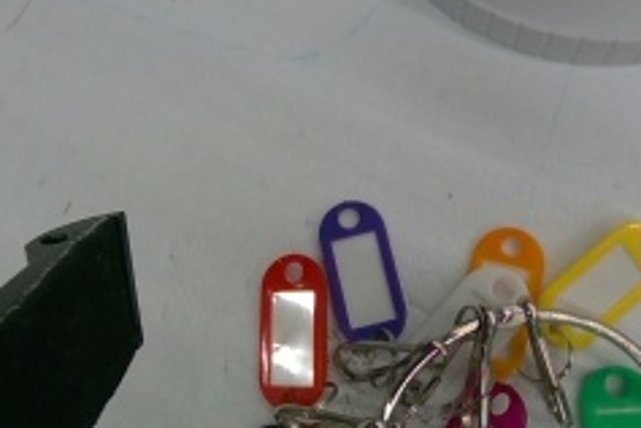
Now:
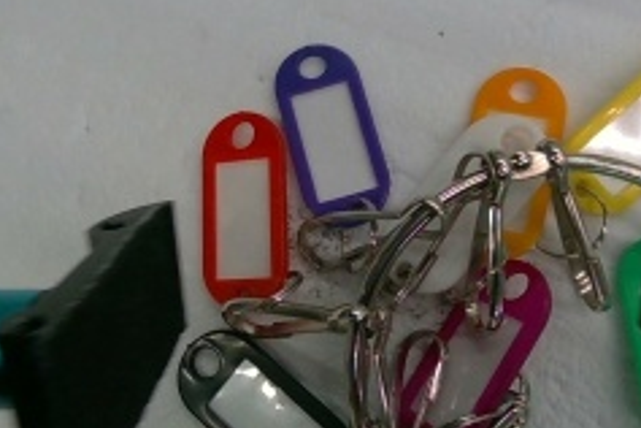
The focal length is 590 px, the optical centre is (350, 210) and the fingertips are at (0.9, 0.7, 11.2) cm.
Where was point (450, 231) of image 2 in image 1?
[451, 360]
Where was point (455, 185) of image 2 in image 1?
[455, 330]
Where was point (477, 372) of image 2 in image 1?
out of view
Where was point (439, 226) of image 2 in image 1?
[442, 360]
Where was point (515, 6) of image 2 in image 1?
[507, 176]
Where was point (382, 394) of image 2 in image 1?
out of view
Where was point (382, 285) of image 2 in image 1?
[399, 403]
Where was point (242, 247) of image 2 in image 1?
[291, 361]
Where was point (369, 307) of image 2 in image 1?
[388, 421]
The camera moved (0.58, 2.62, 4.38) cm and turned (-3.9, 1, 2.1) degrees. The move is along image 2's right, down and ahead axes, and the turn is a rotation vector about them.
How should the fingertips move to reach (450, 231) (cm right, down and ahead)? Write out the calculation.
Same point in image 1: (451, 360)
Lens distortion: small
Corrected for the turn = (451, 360) rotated by (3.9, -1, -2.1) degrees = (444, 314)
Parallax in y = 314 - 231 = 83 px
Pixels from centre = 314 - 210 = 104 px
Depth = (focal length * move down - pixels from centre * move ahead) / parallax = (590 * 2.62 - 104 * 4.38) / 83 = (1545.8 - 455.52) / 83 = 1090.28 / 83 = 13.1 cm
Right of the camera = (x - centre x) * depth / focal length = (450 - 350) * 13.1 / 590 = 2.2 cm
Down from the camera = (y - centre y) * depth / focal length = (231 - 210) * 13.1 / 590 = 0.5 cm
From the fingertips = (right, down, depth) - fingertips = (2.2, 0.5, 13.1) - (0.9, 0.7, 11.2) = (1.3, -0.2, 1.9) cm
Would closing now pinch that exact spot? no
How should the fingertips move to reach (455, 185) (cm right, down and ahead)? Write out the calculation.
Same point in image 1: (455, 330)
Lens distortion: small
Corrected for the turn = (455, 330) rotated by (3.9, -1, -2.1) degrees = (447, 285)
Parallax in y = 285 - 185 = 100 px
Pixels from centre = 285 - 210 = 75 px
Depth = (focal length * move down - pixels from centre * move ahead) / parallax = (590 * 2.62 - 75 * 4.38) / 100 = (1545.8 - 328.5) / 100 = 1217.3 / 100 = 12.2 cm
Right of the camera = (x - centre x) * depth / focal length = (455 - 350) * 12.2 / 590 = 2.2 cm
Down from the camera = (y - centre y) * depth / focal length = (185 - 210) * 12.2 / 590 = -0.5 cm
From the fingertips = (right, down, depth) - fingertips = (2.2, -0.5, 12.2) - (0.9, 0.7, 11.2) = (1.3, -1.2, 1.0) cm
Would closing now pinch that exact spot? maybe
